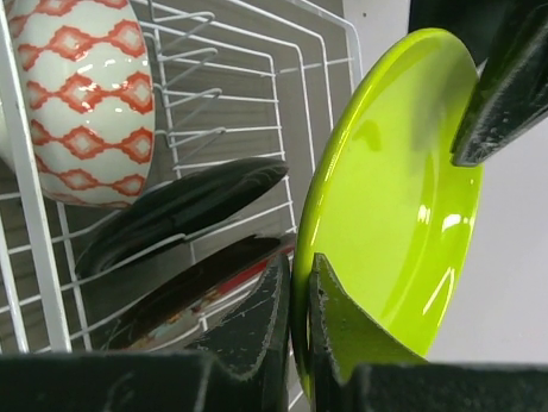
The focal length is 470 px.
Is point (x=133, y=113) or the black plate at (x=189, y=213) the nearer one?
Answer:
Point (x=133, y=113).
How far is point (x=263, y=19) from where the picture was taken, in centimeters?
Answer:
55.5 centimeters.
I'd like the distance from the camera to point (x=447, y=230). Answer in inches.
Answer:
9.1 inches.
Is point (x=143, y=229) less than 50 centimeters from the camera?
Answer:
Yes.
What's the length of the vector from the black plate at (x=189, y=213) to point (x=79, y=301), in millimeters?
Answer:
99 millimeters.
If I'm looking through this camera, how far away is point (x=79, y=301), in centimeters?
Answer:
30.5 centimeters.
